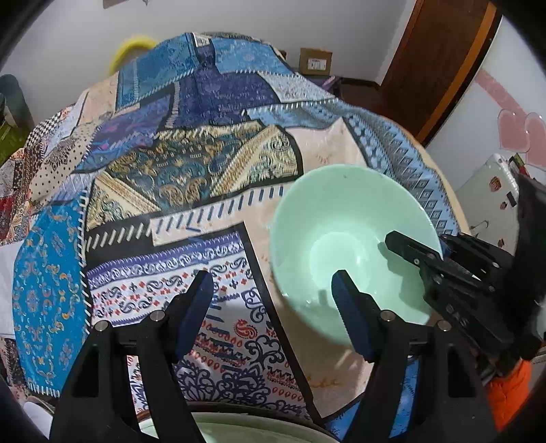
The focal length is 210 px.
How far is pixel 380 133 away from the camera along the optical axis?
0.236 meters

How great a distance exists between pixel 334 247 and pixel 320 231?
18 millimetres

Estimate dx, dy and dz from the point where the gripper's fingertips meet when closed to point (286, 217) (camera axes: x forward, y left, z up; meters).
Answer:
(0.013, -0.009, 0.036)

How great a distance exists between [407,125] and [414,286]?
1.872 metres

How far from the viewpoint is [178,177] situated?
0.183 metres

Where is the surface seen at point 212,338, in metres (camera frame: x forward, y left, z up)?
(0.129, 0.044, -0.085)

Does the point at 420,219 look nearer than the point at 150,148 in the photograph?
Yes

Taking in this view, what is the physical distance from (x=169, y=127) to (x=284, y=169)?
0.202 meters

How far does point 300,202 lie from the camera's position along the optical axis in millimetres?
152

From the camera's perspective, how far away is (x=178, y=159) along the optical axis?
188mm

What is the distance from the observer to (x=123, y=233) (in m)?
0.154

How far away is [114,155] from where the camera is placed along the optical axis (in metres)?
0.211

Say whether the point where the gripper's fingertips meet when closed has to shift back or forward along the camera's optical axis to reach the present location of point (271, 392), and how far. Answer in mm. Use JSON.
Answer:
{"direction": "back", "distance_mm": 19}

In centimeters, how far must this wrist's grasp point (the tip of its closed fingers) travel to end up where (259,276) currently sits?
3.1

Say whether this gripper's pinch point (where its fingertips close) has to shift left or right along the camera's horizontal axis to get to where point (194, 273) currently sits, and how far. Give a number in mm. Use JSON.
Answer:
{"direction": "left", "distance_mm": 63}

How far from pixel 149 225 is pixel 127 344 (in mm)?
129

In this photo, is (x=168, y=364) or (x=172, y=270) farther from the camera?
(x=172, y=270)

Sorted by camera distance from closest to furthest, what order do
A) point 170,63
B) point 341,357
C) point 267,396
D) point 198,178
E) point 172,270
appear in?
point 267,396
point 341,357
point 172,270
point 198,178
point 170,63

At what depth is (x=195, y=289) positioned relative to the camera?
0.092 meters

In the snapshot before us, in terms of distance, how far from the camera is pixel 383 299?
14.4cm

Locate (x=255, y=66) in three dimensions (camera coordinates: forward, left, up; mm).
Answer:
(408, 44, 373)

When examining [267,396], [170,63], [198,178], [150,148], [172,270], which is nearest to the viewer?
[267,396]

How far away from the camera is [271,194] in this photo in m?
0.193

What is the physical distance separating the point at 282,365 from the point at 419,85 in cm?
209.2

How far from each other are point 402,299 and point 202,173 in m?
0.208

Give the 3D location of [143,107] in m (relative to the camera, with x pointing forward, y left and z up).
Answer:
(0.366, 0.301, 0.261)

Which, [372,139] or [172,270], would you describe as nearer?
[172,270]
